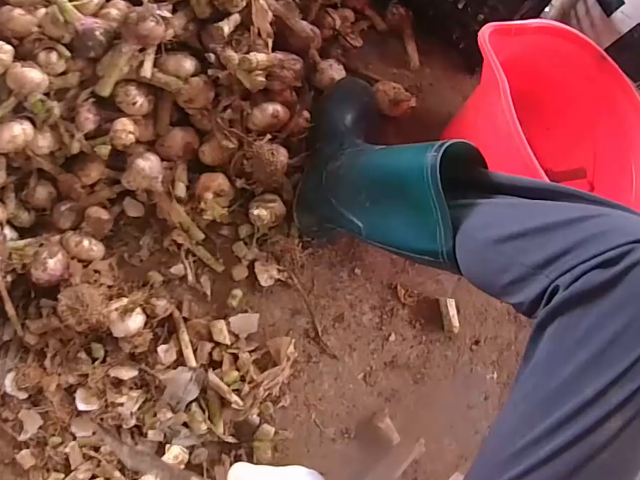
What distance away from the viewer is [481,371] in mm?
613

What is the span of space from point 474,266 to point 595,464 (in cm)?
20.2

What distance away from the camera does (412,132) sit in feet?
2.25

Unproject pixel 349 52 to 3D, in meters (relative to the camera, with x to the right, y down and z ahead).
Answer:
(0.059, -0.311, 0.674)

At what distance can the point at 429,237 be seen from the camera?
410mm

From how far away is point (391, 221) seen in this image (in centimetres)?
45.0

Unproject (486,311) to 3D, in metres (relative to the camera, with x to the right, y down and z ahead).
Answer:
(0.260, 0.099, 0.634)

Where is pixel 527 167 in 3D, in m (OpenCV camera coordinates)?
(0.206, -0.078, 0.393)

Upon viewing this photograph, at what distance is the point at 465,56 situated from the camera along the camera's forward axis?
671mm

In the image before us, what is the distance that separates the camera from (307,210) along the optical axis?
554 millimetres

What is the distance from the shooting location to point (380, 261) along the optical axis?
2.013 feet

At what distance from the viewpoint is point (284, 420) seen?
553mm

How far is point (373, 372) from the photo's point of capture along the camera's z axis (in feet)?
1.92
